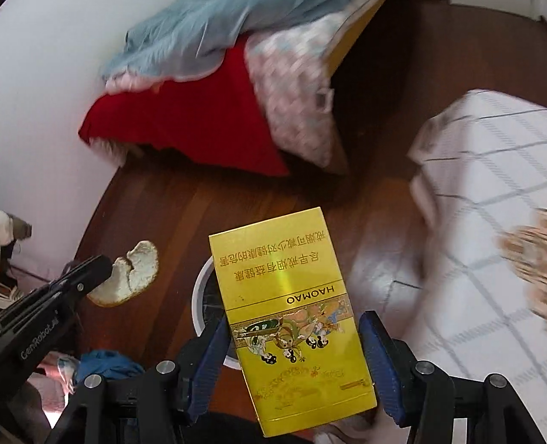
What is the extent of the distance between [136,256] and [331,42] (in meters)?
0.54

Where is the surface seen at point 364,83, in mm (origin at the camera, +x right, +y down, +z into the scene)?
(382, -620, 998)

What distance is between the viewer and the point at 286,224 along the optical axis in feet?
0.41

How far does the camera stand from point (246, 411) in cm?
60.5

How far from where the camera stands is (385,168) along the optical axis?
768mm

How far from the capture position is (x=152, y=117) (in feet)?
2.82

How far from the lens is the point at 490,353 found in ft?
0.47

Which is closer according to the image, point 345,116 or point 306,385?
point 306,385

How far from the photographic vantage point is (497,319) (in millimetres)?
153

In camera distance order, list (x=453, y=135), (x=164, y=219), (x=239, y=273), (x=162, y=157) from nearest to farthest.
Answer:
(x=239, y=273), (x=453, y=135), (x=164, y=219), (x=162, y=157)

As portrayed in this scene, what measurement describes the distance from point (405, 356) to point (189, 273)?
927 millimetres

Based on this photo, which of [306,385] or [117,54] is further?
[117,54]

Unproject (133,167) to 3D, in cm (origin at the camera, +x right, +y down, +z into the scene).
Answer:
(-93.5, -37.9, 156.4)

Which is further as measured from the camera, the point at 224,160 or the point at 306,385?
the point at 224,160

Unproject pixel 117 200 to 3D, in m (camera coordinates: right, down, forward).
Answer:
(-0.990, -0.157, 1.472)

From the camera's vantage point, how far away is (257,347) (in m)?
0.10

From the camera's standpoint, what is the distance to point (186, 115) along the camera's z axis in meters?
0.76

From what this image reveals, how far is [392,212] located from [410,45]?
3.453 ft

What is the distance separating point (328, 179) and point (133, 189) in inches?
46.24

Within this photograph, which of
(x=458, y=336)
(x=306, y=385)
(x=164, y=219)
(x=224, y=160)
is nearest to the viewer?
(x=306, y=385)

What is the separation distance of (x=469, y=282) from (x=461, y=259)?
24 millimetres

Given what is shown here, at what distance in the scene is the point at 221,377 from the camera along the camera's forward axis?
2.248 ft

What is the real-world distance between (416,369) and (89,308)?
1.59 m
